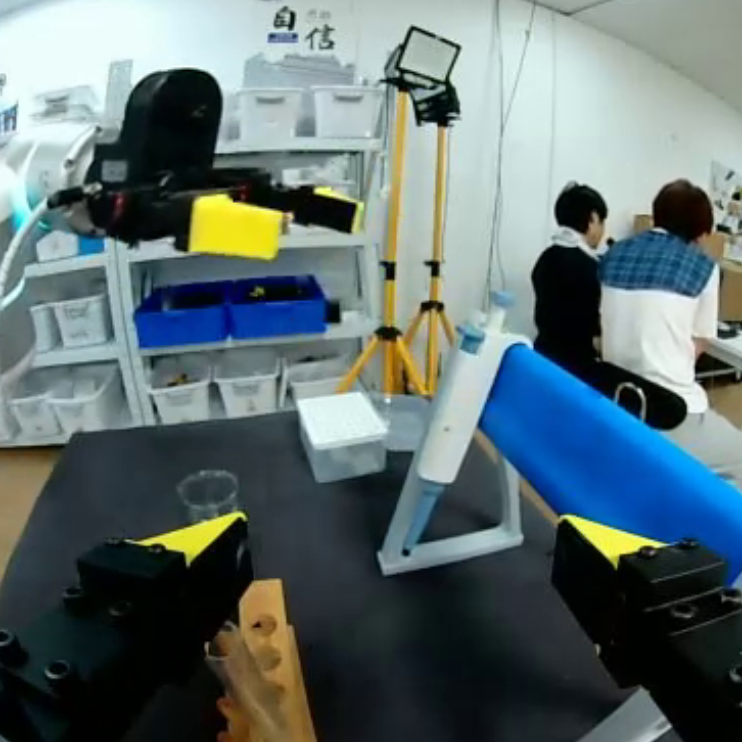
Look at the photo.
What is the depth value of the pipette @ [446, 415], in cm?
about 29.8 centimeters
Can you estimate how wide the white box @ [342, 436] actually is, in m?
about 0.110 meters
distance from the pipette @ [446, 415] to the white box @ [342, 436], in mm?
about 284 millimeters
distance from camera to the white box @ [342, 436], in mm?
about 554 millimeters
